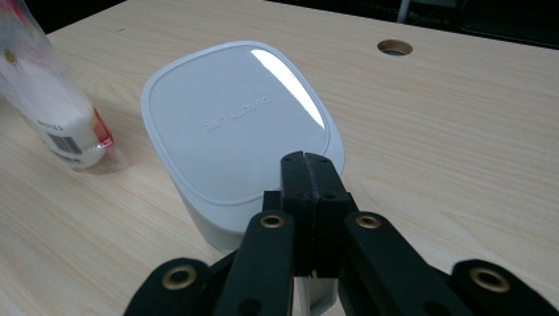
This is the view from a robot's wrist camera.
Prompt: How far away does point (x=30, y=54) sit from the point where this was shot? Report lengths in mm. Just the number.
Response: 190

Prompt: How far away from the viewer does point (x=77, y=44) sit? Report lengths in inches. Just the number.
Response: 18.5

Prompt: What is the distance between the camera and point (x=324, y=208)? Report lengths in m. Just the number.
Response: 0.077

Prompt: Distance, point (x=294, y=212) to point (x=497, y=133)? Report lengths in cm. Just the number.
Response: 30.8

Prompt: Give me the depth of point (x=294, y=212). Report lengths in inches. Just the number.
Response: 3.1

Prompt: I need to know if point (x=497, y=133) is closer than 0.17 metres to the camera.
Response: no

